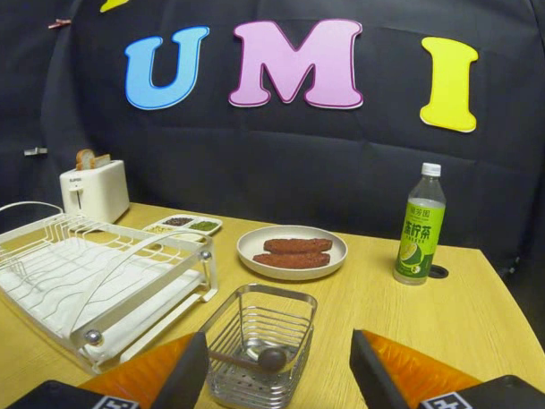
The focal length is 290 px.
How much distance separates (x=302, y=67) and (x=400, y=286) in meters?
0.60

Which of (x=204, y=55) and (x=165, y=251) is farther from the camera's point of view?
(x=204, y=55)

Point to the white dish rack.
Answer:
(89, 276)

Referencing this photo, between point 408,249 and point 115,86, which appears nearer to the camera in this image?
point 408,249

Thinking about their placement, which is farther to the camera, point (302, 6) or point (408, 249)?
point (302, 6)

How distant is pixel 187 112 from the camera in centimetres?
75.8

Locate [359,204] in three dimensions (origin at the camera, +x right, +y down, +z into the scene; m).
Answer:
(0.214, -0.002, 0.701)

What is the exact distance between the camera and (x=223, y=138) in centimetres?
74.8

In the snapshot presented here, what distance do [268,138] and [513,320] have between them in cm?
67.7

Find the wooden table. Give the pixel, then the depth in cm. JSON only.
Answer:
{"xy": [464, 317], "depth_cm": 30.8}

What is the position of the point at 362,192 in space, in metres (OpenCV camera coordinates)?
(0.220, -0.034, 0.691)

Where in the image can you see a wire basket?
(260, 326)

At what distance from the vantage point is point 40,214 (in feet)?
2.97

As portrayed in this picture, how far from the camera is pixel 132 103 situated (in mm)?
798

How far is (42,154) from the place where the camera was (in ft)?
2.92

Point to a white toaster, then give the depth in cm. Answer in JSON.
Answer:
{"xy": [95, 190], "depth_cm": 58.3}

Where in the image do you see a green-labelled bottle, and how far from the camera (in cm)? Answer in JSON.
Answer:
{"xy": [421, 227], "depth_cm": 38.4}

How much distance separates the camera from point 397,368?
0.307 ft

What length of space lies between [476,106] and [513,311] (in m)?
0.57

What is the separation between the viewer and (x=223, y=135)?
0.75 meters

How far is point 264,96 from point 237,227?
0.38 meters

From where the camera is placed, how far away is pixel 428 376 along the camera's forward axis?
0.269 ft

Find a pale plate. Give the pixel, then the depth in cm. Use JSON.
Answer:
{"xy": [292, 251], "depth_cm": 50.5}
